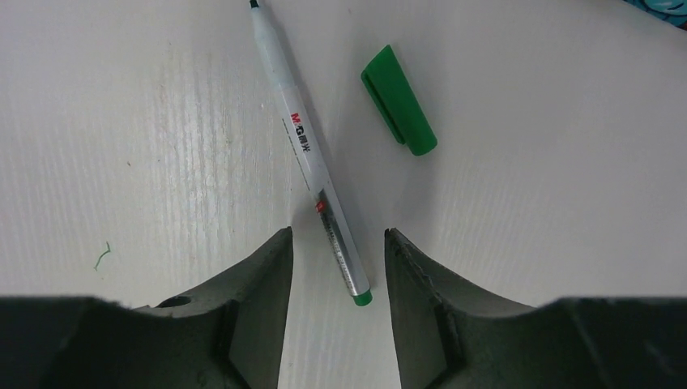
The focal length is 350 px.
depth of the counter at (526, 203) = 6.0 inches
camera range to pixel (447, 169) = 5.8 inches
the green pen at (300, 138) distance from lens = 5.4 inches
